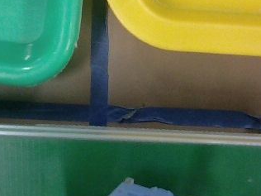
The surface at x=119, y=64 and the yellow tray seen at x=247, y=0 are 77 millimeters apart.
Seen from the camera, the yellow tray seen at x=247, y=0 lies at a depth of 212 millimeters.
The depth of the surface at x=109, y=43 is 214 millimeters.
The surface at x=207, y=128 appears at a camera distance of 218 millimeters.
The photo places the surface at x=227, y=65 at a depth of 218 millimeters.
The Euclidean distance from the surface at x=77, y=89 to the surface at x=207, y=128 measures 77 millimeters.
